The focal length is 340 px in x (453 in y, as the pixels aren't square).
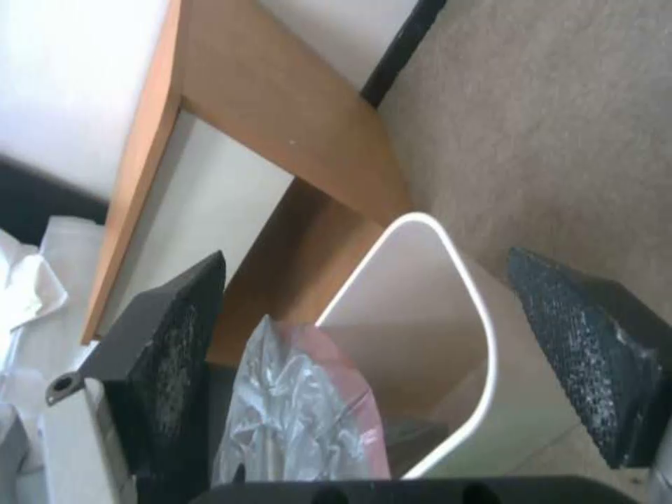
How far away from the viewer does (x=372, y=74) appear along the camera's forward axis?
0.761 meters

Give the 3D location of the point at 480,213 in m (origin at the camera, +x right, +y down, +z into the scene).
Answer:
(0.235, -0.047, 0.553)

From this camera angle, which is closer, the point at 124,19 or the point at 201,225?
the point at 201,225

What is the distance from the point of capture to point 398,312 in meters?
0.397

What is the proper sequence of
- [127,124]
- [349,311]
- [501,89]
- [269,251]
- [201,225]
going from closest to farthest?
1. [349,311]
2. [201,225]
3. [501,89]
4. [127,124]
5. [269,251]

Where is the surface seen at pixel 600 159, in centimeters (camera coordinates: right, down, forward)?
(35.0, -9.1, 44.4)

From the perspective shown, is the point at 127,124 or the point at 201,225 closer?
the point at 201,225

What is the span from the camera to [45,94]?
0.629 m

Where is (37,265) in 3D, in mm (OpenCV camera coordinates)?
(-534, 19, 598)

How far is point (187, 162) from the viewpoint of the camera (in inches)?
15.58

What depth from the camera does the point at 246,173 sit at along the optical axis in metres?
0.428

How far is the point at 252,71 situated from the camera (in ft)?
1.557

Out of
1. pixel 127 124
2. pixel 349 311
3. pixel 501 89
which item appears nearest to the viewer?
pixel 349 311

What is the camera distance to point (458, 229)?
0.576 meters

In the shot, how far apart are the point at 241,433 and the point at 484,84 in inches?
22.32

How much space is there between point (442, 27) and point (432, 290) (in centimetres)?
49.9

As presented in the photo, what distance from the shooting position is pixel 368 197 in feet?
1.765

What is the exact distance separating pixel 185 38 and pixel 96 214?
52.8 cm

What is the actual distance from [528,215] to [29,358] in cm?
81.3

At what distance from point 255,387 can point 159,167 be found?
21.6cm

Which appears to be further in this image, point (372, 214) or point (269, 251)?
point (269, 251)

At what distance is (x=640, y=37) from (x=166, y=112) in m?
0.588

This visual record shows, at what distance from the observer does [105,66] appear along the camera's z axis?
2.048 ft
